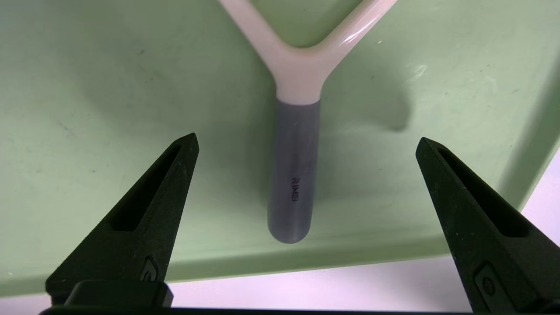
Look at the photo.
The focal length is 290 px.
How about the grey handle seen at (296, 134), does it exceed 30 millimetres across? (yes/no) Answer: No.
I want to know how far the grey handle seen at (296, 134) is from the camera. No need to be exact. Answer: 11 centimetres or so.
